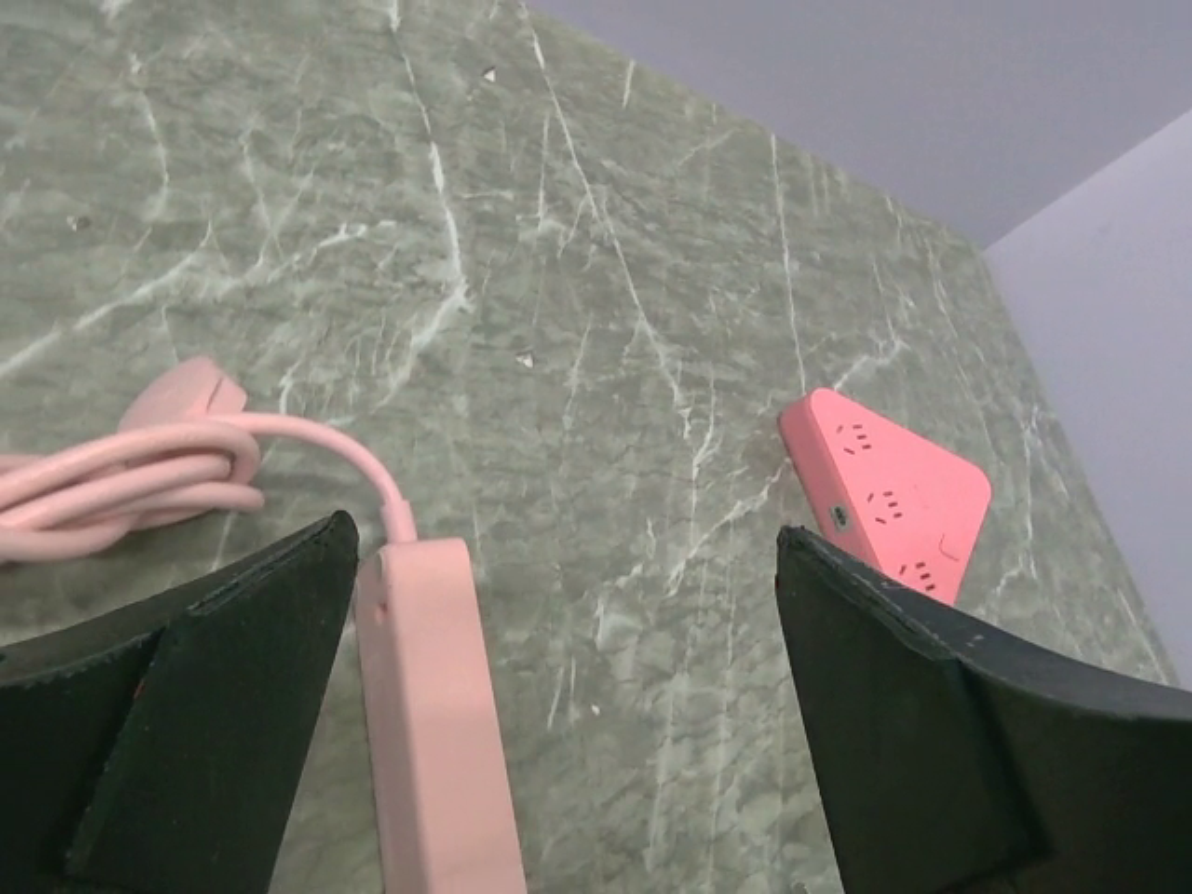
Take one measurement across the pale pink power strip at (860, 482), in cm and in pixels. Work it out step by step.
Physical size ~ 12.1 cm
Edge pixels: (784, 443), (974, 542)
Apparent size = sqrt((974 - 784)**2 + (542 - 443)**2) = 214 px
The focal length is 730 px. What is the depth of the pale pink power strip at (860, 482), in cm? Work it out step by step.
Distance from the camera = focal length * physical size / apparent size = 730 * 12.1 / 214 = 41.3 cm
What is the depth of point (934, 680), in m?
0.082
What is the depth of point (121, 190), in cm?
26.7
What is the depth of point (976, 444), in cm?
57.8
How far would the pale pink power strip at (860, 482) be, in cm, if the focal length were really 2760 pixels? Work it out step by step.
Distance from the camera = focal length * physical size / apparent size = 2760 * 12.1 / 214 = 156.1 cm
